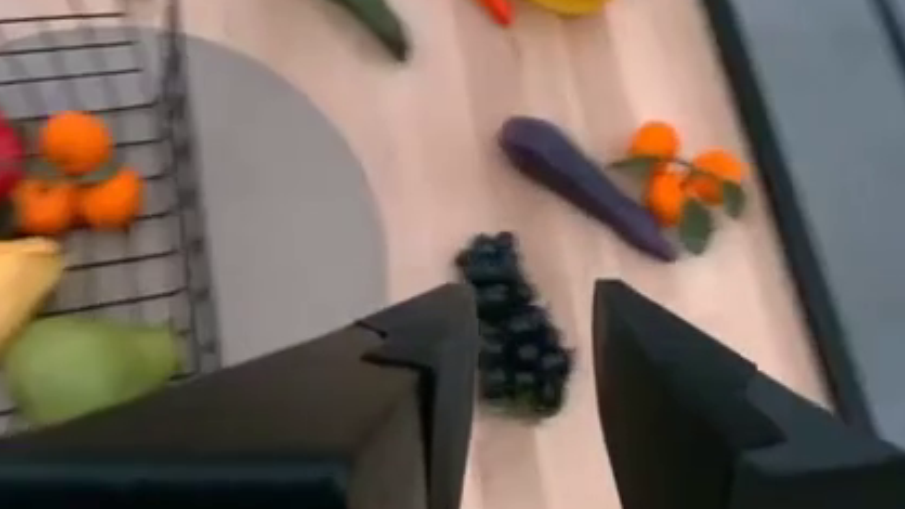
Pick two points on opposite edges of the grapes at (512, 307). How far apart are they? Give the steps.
Physical size: about 12.8 cm
Edge pixels: (498, 233), (534, 416)
Size in the image = sqrt((534 - 498)^2 + (416 - 233)^2) = 187 px
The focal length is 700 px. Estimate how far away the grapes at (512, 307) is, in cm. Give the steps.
Distance = focal length * physical size / size in the image = 700 * 12.8 / 187 = 47.9 cm
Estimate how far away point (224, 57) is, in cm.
54.3
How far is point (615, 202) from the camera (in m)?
0.538
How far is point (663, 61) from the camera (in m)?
0.622
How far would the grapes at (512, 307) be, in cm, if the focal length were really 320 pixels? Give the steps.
Distance = focal length * physical size / size in the image = 320 * 12.8 / 187 = 21.9 cm
